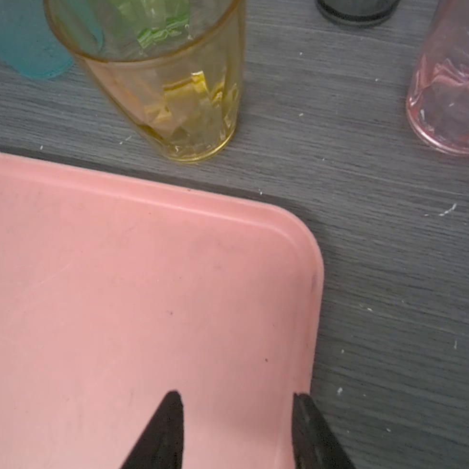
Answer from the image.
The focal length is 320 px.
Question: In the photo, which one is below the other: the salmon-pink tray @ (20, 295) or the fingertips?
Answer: the fingertips

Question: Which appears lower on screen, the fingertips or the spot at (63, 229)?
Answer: the fingertips

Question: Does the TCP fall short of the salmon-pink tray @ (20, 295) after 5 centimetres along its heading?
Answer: yes

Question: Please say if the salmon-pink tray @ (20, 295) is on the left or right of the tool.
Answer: left

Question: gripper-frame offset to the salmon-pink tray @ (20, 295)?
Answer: left by 12.5 centimetres; down by 3.0 centimetres; forward by 8.8 centimetres

